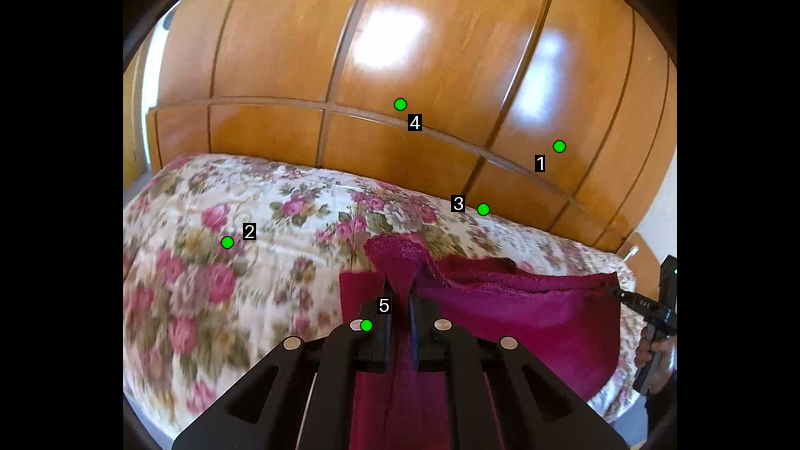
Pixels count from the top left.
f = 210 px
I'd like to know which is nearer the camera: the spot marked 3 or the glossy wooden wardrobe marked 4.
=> The glossy wooden wardrobe marked 4
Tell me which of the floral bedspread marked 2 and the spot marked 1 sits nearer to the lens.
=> The floral bedspread marked 2
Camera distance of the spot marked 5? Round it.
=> 3 in
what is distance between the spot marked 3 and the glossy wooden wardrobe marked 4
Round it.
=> 15 in
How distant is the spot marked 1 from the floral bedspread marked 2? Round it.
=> 31 in
